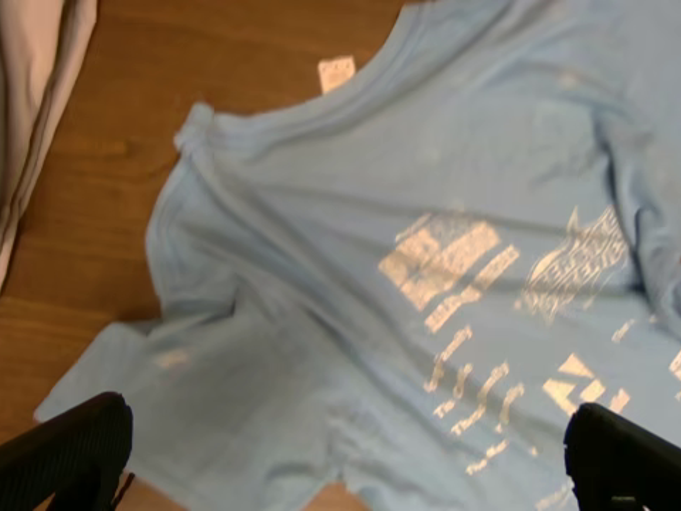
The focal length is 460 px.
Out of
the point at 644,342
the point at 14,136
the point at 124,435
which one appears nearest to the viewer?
the point at 124,435

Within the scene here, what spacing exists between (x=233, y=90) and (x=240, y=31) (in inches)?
1.65

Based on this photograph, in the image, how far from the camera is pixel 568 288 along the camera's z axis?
35.5 centimetres

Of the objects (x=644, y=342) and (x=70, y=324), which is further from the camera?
(x=644, y=342)

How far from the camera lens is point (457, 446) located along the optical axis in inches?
13.76

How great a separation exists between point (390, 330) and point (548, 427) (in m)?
0.150

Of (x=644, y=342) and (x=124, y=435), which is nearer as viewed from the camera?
(x=124, y=435)

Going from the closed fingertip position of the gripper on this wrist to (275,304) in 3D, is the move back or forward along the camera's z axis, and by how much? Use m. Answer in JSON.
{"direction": "forward", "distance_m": 0.240}

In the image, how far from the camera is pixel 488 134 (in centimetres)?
34.6

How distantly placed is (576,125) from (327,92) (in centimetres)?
19.4

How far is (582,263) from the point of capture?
1.165ft

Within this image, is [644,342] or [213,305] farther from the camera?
[644,342]

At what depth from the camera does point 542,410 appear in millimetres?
355

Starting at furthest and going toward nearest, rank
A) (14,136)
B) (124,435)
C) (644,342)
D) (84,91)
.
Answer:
(644,342) > (84,91) > (14,136) > (124,435)

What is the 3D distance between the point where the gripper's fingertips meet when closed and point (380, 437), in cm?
27.1

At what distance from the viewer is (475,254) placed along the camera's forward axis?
0.348 metres

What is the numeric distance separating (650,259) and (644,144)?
91 mm

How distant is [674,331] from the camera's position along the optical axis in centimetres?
36.4

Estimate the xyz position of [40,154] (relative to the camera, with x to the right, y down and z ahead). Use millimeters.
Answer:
(-204, -69, 317)

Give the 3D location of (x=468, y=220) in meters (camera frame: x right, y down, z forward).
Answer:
(0.097, -0.026, 0.347)

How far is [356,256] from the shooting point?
13.38 inches

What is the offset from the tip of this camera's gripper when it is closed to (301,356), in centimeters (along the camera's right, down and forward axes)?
(-3.0, 4.0, 24.3)

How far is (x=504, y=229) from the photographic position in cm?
34.9

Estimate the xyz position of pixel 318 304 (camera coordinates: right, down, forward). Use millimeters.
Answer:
(-16, 36, 338)

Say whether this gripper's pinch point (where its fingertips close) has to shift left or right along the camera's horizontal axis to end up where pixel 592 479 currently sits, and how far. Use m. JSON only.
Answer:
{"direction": "right", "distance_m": 0.046}

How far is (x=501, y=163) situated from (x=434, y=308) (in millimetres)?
121

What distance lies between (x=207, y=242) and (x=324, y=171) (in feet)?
0.319
